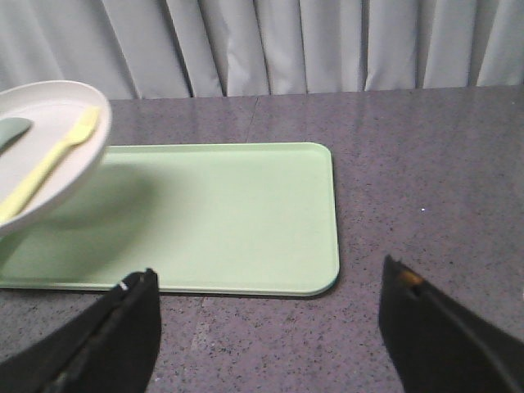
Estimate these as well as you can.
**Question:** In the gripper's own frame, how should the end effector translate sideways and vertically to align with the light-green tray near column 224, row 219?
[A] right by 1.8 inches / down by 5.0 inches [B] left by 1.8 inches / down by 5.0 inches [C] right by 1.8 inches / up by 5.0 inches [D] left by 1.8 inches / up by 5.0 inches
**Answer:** [B] left by 1.8 inches / down by 5.0 inches

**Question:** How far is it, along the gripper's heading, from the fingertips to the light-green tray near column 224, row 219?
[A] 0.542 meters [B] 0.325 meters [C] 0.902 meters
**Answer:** [B] 0.325 meters

